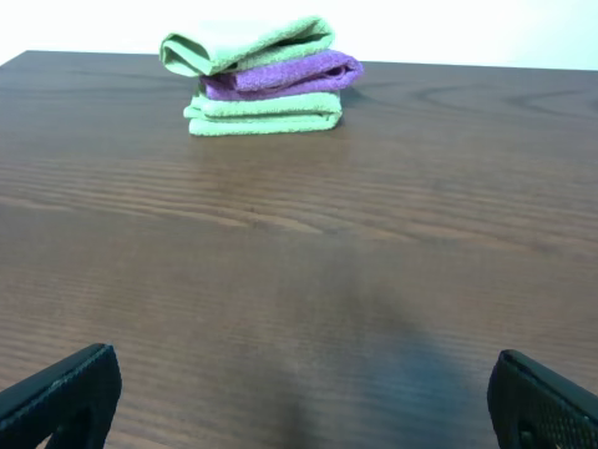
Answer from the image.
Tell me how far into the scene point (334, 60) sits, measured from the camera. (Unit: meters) 0.414
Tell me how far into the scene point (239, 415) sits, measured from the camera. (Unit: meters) 0.224
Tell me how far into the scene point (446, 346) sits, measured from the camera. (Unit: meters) 0.251
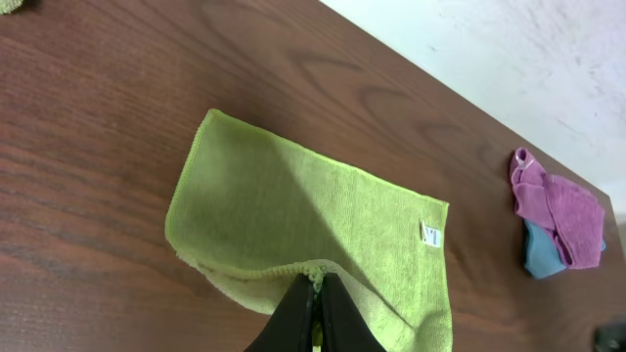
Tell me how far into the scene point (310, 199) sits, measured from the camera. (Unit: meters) 0.300
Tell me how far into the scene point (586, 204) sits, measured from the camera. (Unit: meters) 0.535
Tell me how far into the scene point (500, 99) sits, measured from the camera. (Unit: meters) 0.540
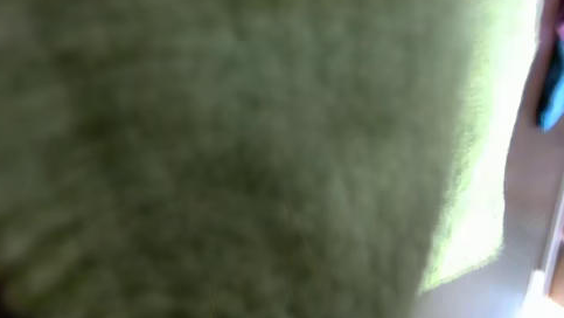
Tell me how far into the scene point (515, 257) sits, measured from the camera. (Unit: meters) 0.477
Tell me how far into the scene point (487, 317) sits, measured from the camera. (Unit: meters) 0.390
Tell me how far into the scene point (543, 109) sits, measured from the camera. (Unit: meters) 0.375
